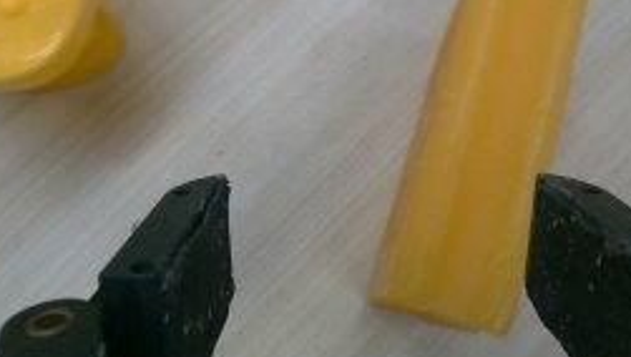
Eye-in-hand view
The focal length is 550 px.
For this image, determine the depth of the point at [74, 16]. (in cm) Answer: 14.7
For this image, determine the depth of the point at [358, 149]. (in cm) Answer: 19.9
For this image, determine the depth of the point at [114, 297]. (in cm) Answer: 7.0
